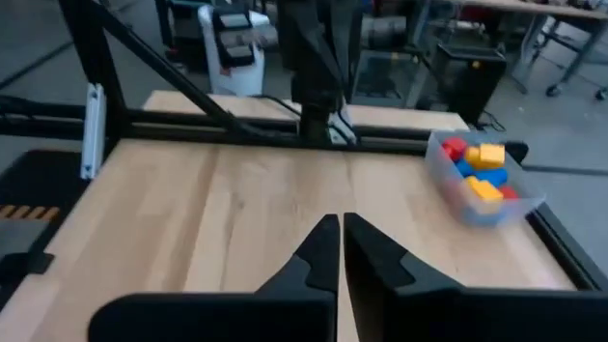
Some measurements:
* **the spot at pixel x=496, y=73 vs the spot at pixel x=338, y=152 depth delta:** 1.6 m
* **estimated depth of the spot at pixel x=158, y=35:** 2.8 m
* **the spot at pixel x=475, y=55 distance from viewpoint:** 2.2 m
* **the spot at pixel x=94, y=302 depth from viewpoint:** 0.4 m
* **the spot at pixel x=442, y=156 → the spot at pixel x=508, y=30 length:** 3.9 m
